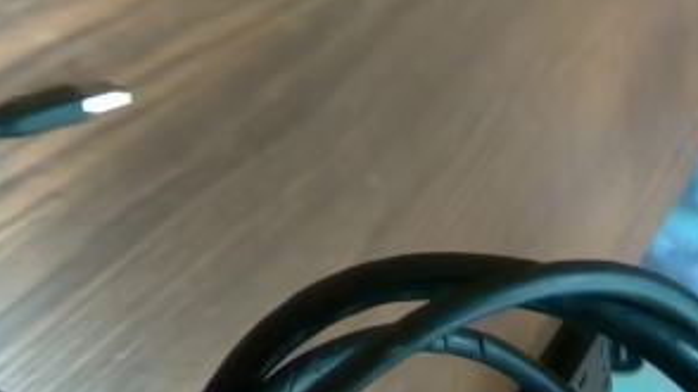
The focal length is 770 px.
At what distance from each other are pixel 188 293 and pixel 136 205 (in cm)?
4.4

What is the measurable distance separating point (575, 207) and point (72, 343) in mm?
421

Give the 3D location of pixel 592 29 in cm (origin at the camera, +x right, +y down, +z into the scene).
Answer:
(16.2, -11.3, 55.9)

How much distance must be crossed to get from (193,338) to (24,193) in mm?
95

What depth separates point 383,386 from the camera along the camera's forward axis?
1.329 ft

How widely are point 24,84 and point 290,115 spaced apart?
12.3 centimetres

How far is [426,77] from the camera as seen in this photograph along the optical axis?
0.398 m

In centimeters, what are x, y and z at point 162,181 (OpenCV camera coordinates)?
(-6.6, -0.5, 26.8)

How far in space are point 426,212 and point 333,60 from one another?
0.373 feet

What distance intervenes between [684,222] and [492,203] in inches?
27.05

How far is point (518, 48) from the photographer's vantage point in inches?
18.71

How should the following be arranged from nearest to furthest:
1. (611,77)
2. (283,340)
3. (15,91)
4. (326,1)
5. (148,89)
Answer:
(283,340)
(15,91)
(148,89)
(326,1)
(611,77)

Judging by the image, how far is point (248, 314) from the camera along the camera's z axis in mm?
313

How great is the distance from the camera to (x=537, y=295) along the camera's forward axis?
105 mm

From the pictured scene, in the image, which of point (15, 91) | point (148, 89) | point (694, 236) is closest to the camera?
point (15, 91)

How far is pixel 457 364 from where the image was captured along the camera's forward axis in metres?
0.466

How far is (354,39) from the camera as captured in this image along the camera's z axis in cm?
34.7

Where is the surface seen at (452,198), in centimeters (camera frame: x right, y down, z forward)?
(5.4, 0.2, 43.7)

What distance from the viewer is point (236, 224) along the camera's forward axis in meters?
0.300

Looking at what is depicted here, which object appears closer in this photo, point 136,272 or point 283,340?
point 283,340

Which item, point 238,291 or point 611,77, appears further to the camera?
point 611,77

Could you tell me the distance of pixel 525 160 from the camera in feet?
1.659

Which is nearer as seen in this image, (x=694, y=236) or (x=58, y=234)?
(x=58, y=234)
